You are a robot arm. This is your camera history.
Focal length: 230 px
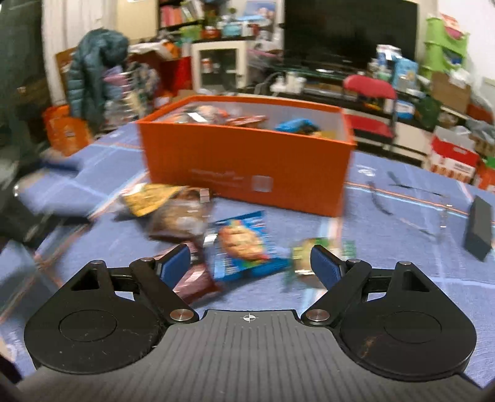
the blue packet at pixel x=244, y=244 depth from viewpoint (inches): 9
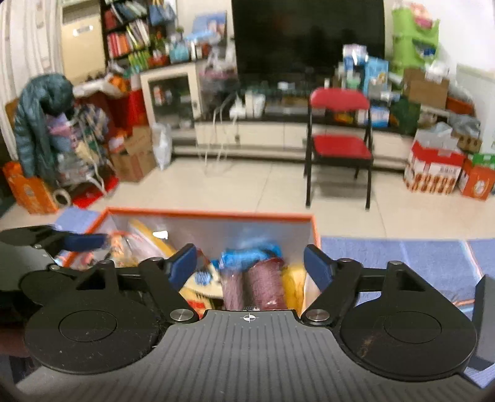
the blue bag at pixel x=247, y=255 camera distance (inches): 10
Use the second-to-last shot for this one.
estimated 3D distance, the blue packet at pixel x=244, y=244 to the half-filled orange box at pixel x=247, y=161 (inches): 4
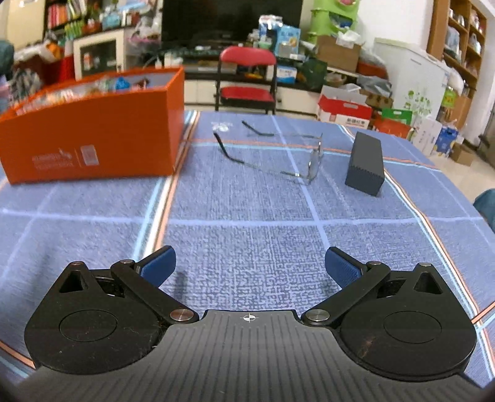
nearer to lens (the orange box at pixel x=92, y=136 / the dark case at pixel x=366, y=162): orange box
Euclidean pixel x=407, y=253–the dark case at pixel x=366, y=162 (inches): 5
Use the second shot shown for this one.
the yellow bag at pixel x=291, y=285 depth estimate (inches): 9
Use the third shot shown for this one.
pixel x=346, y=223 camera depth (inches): 9
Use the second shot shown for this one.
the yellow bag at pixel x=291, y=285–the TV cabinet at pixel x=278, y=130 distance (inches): 47
